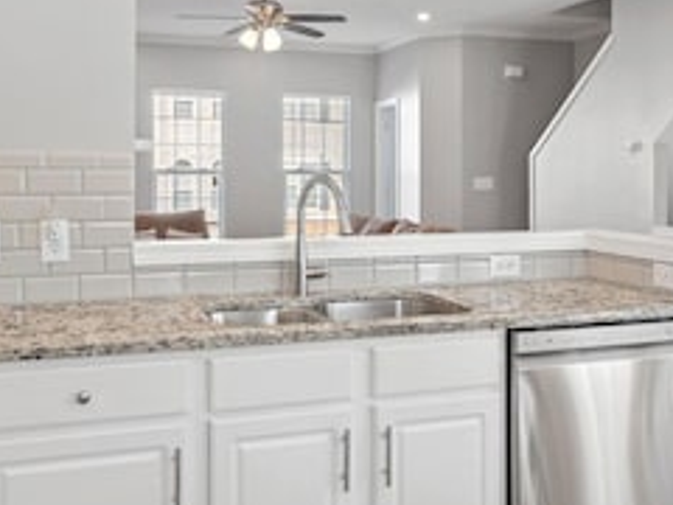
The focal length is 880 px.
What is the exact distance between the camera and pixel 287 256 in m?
2.92

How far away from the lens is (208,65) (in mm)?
9273

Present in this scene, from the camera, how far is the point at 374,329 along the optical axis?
7.80ft

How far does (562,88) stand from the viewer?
8938 mm

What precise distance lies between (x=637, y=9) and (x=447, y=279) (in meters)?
3.64

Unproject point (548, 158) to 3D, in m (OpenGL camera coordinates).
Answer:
(1.64, 0.74, -6.73)

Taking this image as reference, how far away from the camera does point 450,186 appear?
877cm

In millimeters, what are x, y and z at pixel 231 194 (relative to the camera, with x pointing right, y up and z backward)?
(-1137, 655, -9568)

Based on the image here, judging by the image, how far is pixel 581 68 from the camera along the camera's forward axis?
8813mm

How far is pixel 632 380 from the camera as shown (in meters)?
2.65

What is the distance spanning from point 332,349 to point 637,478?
3.49 feet

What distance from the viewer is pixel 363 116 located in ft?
32.9

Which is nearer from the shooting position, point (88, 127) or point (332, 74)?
point (88, 127)

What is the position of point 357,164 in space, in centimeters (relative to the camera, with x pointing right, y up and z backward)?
(25, 105, -1012)

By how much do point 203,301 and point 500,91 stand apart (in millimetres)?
6639

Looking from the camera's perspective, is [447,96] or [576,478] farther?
[447,96]

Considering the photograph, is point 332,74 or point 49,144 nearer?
point 49,144

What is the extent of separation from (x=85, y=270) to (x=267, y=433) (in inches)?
29.9

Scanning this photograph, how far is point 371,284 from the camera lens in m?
3.01

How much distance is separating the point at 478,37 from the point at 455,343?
6.62 m

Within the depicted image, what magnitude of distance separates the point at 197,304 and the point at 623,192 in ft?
13.6
